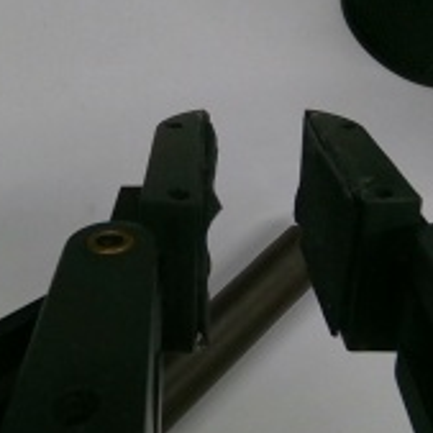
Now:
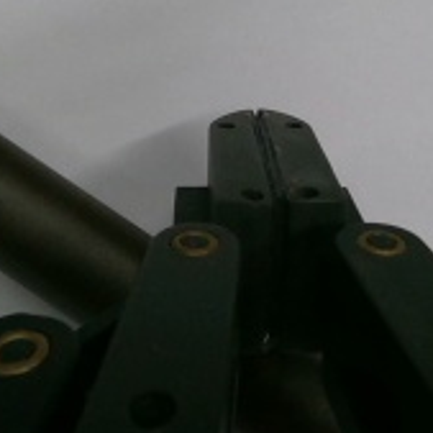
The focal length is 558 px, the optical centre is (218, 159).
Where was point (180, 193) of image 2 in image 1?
on the gripper
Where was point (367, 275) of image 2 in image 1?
on the gripper
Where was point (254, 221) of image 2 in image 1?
on the gripper
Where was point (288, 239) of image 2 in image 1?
on the gripper
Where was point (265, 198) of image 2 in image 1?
on the gripper
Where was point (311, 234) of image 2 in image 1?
on the gripper
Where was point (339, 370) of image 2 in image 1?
on the gripper
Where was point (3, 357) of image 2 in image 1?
on the gripper
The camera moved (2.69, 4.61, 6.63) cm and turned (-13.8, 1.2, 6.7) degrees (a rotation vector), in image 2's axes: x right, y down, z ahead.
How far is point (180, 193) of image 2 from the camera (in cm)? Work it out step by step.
Match in image 1: it moves with the camera, so can't triangulate
Depth ~ 8.9 cm
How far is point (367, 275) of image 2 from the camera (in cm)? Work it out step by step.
Match in image 1: it moves with the camera, so can't triangulate
Depth ~ 6.5 cm
